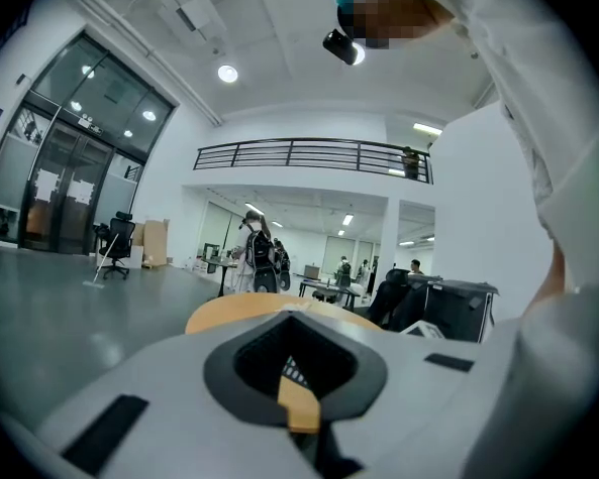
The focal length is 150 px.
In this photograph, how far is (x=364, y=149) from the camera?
271.9cm

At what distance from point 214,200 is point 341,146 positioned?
4241 mm

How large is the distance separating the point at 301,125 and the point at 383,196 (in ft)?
8.411

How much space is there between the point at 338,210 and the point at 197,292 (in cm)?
383.5

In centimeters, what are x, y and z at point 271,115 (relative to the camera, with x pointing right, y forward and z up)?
(-73.6, 339.6, 337.9)

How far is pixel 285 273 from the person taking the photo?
3.311 m

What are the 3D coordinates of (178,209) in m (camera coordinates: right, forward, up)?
(-3.354, 3.484, 0.836)

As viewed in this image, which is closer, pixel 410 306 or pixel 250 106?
pixel 410 306

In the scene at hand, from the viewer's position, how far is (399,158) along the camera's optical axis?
2613mm

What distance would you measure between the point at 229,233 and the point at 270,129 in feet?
13.369

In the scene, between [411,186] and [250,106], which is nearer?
[411,186]

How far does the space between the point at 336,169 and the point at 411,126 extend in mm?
3032

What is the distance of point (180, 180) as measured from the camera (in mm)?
3337

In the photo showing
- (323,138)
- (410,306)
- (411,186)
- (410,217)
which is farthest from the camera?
(410,217)

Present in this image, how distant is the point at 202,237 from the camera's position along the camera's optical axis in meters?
4.501

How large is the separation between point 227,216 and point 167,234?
252.6 cm

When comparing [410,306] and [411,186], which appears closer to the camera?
[410,306]

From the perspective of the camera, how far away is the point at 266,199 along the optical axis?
4375 mm

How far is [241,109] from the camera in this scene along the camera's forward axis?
3.323m

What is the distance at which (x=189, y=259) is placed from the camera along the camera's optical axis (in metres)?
4.064

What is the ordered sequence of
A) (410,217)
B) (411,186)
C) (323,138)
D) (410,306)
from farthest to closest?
1. (410,217)
2. (323,138)
3. (411,186)
4. (410,306)

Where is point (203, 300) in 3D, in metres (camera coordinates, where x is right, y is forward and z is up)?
(-1.683, 2.313, -1.084)

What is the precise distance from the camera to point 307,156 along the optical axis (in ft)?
9.844
